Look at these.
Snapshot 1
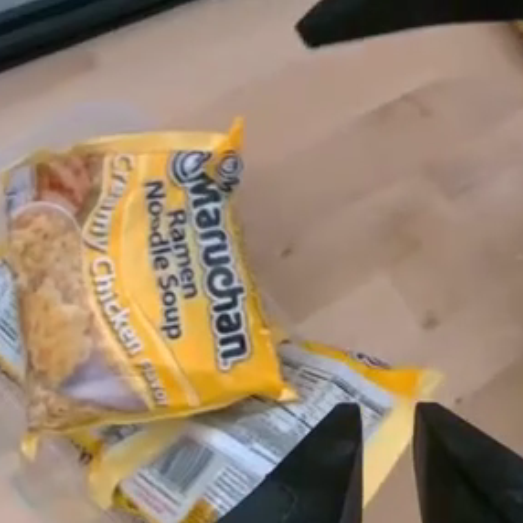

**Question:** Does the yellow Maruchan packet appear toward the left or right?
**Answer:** Left

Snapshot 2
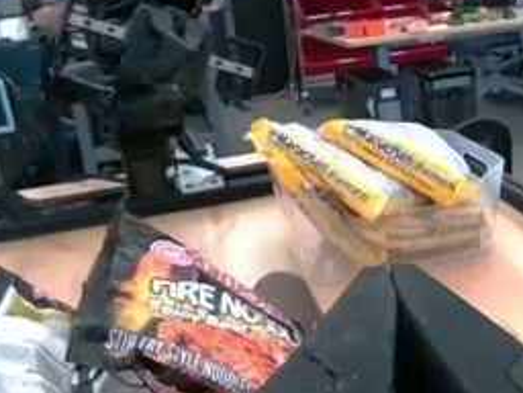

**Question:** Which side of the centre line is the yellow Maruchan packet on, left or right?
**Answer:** Right

